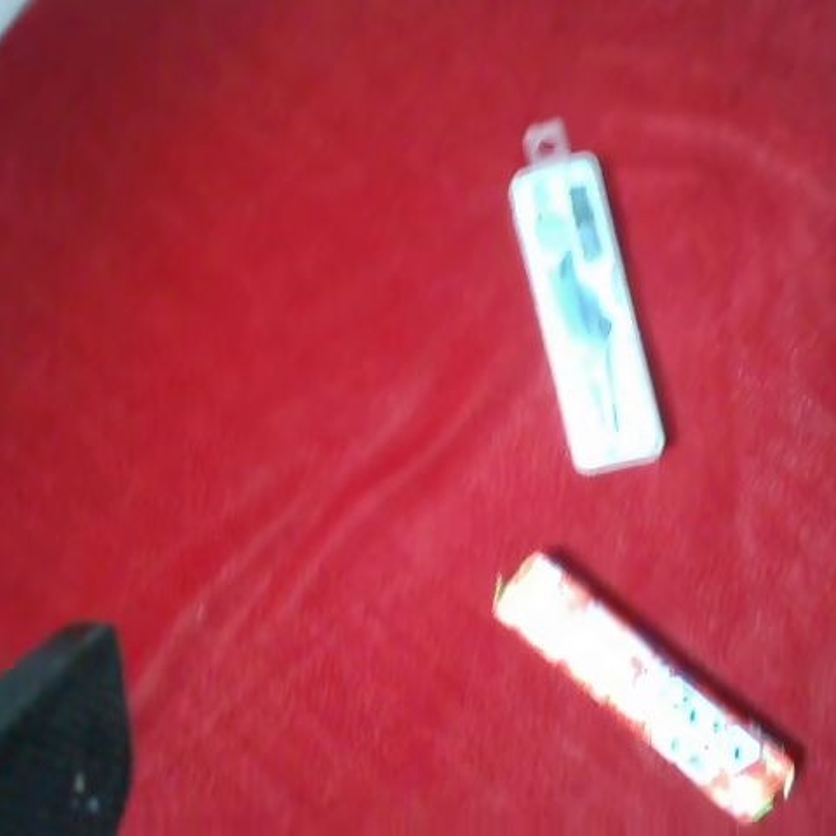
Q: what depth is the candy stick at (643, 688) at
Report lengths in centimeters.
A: From the viewpoint of this photo, the candy stick at (643, 688) is 41 centimeters away.
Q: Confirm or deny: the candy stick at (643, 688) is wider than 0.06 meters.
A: nope
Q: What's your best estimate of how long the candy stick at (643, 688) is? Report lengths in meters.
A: The overall length of the candy stick at (643, 688) works out to 0.13 meters.
